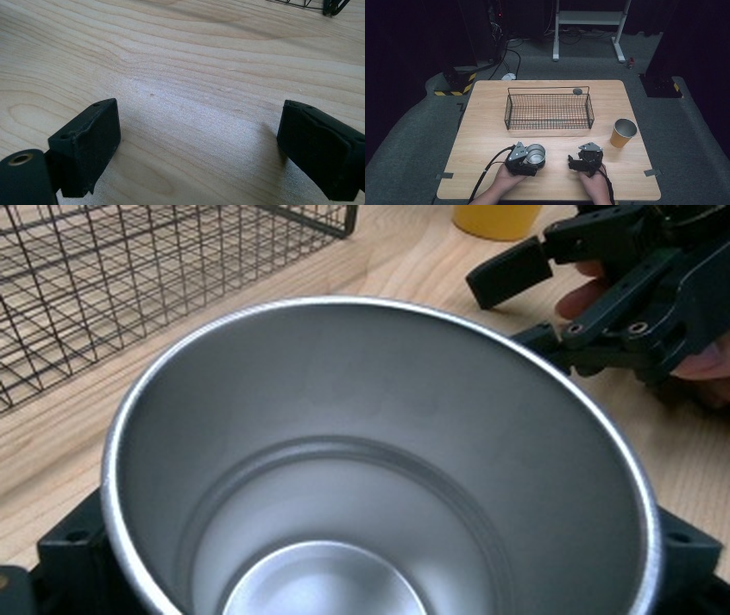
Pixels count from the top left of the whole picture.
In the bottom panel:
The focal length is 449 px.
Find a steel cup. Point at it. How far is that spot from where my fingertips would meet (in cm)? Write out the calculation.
Where the fingertips would meet: at (345, 482), depth: about 11.4 cm
Steel cup: at (376, 515), depth: about 11.0 cm
Forward = object depth - fingertip depth = 11.0 - 11.4 = -0.4 cm
Right of the fingertips: about 0.7 cm
Down from the fingertips: about 0.8 cm
Total distance = sqrt(forward^2 + right^2 + down^2) = sqrt((-0.4)^2 + 0.7^2 + 0.8^2) = 1.1 cm
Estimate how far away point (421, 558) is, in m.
0.107
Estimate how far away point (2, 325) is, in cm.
21.4
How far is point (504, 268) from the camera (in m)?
0.246
